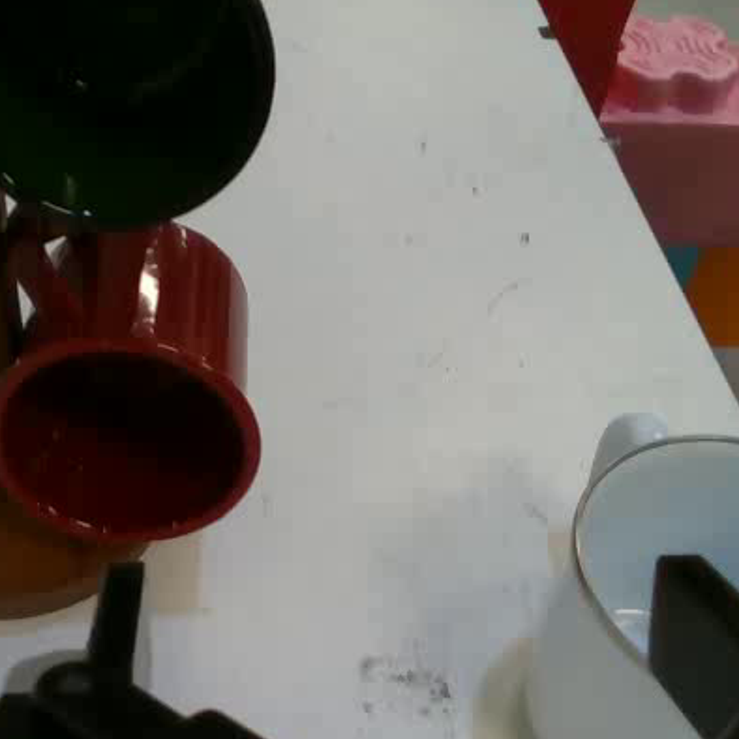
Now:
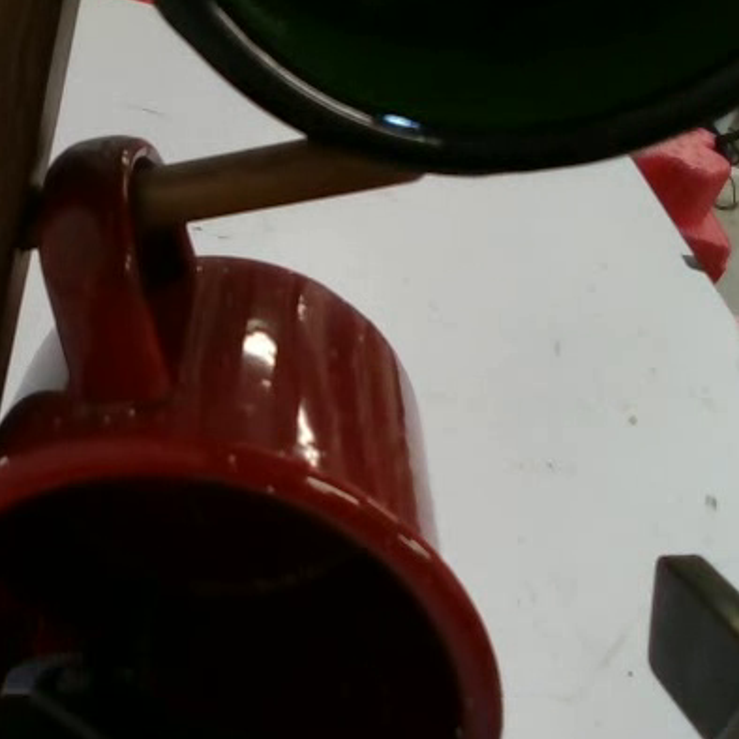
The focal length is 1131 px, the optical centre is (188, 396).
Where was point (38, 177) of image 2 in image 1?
[2, 228]
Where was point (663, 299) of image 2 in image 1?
[517, 76]
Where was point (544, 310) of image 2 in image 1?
[418, 115]
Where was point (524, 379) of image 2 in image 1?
[397, 179]
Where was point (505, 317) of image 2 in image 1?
[386, 131]
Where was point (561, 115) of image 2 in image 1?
[170, 196]
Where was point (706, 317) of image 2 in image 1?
[550, 83]
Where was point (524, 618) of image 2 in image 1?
[382, 349]
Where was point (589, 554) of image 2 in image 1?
[431, 297]
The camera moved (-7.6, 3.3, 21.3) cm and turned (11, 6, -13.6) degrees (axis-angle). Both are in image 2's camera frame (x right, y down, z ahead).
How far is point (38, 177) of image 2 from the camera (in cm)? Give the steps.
In image 1: (2, 228)
Lens distortion: small
Corrected for the turn = (2, 228) rotated by (-11, -6, 13.6) degrees = (-98, 390)
Disparity in y = 390 − 177 = 213 px
Pixels from centre = 390 − 396 = -6 px
Depth = (focal length × move down − pixels from centre × move ahead) ÷ disparity = (1131 × 3.3 − (-6) × 21.3) ÷ 213 = (3732.3 − (-127.8)) ÷ 213 = 3860.1 ÷ 213 = 18.1 cm
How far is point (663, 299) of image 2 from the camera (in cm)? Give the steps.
In image 1: (517, 76)
Lens distortion: small
Corrected for the turn = (517, 76) rotated by (-11, -6, 13.6) degrees = (422, 372)
Disparity in x = 422 − 663 = -241 px
Pixels from centre = 422 − 188 = 234 px
Depth = (focal length × move right − pixels from centre × move ahead) ÷ disparity = (1131 × (-7.6) − 234 × 21.3) ÷ (-241) = (-8595.6 − 4984.2) ÷ (-241) = -13579.8 ÷ (-241) = 56.3 cm
